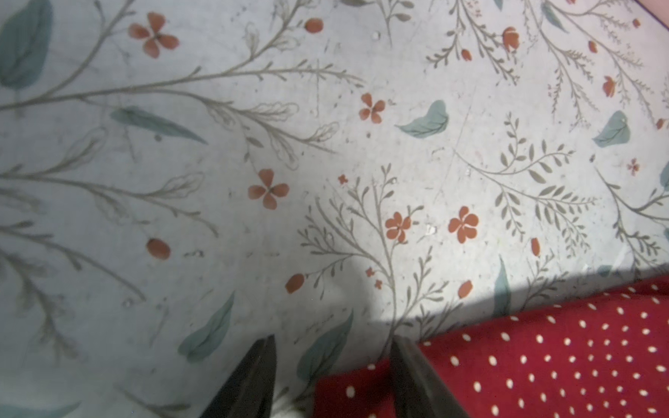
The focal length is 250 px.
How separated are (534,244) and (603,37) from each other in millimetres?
125

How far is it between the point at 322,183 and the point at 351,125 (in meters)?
0.03

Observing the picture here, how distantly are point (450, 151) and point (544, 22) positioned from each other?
91 millimetres

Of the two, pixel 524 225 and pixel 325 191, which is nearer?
pixel 325 191

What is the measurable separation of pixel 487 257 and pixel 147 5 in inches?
6.71

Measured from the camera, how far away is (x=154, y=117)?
0.281ft

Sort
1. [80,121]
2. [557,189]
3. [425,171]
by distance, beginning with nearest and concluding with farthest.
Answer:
[80,121] < [425,171] < [557,189]

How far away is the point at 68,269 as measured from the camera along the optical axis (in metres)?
0.08

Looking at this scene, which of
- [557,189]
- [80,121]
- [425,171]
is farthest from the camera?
[557,189]

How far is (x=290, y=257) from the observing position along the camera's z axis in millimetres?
100

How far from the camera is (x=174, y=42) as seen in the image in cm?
8.7

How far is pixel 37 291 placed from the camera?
7.7cm

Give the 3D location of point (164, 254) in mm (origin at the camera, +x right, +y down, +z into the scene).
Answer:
(-59, 15, 87)

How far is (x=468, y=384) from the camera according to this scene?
108mm

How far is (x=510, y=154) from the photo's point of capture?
0.13 m

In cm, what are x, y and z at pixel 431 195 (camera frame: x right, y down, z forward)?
(4.5, -0.6, 11.8)

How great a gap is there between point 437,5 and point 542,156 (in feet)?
0.30

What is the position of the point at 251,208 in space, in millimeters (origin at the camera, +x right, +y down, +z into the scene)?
(-31, 0, 96)

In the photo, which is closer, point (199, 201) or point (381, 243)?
point (199, 201)

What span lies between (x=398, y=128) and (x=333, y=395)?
0.342 ft

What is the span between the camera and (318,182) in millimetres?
103

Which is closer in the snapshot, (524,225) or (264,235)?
(264,235)

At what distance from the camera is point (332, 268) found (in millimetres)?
105
